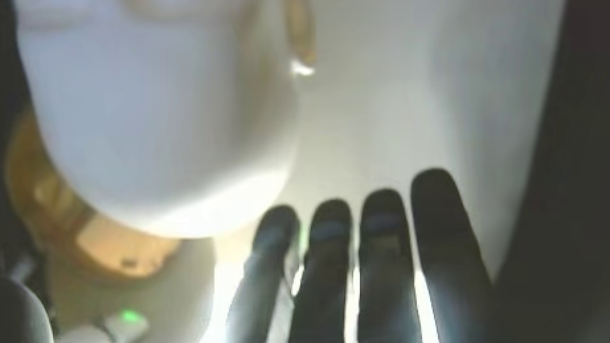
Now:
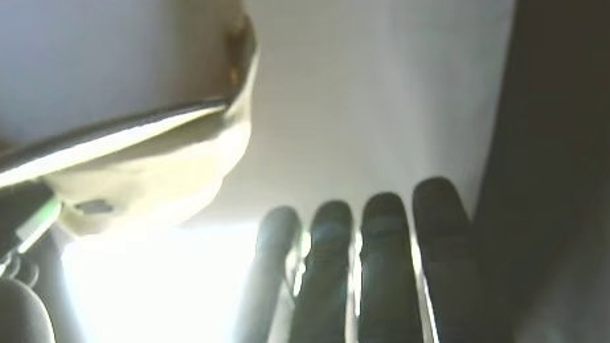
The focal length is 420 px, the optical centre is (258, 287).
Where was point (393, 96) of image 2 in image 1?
[428, 133]
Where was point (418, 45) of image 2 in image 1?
[455, 85]
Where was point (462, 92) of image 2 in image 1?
[498, 131]
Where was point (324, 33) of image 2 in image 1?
[363, 71]
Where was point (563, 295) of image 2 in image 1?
[599, 339]
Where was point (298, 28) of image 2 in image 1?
[337, 65]
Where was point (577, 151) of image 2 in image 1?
out of view
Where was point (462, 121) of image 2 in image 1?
[497, 159]
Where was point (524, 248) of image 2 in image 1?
[558, 288]
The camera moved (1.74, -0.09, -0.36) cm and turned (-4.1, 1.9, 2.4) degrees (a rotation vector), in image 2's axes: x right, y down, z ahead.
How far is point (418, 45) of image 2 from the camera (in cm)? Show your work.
Same point in image 1: (455, 85)
Lens distortion: too large to triangulate
Depth ~ 41.5 cm
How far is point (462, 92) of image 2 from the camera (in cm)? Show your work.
Same point in image 1: (498, 131)
Lens distortion: too large to triangulate
Depth ~ 43.9 cm
